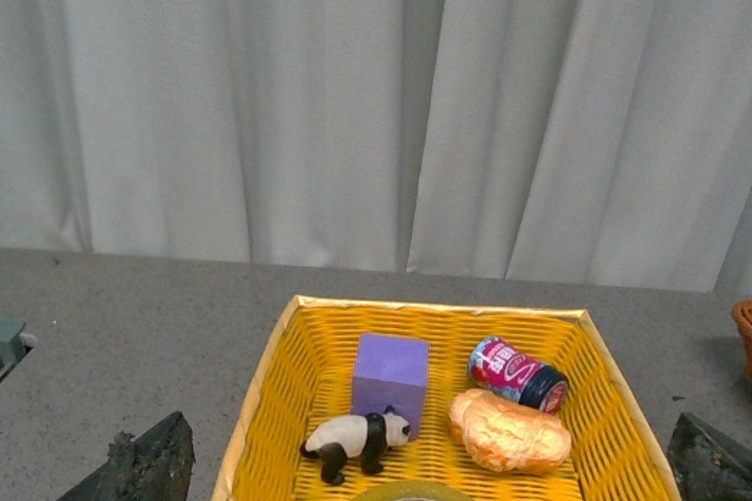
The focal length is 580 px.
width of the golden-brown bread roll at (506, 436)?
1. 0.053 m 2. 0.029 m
1. 0.053 m
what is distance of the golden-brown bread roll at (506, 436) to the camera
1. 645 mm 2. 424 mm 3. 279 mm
2. 424 mm
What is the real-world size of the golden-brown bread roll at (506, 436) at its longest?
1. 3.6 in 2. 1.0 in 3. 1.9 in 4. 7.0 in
1. 3.6 in
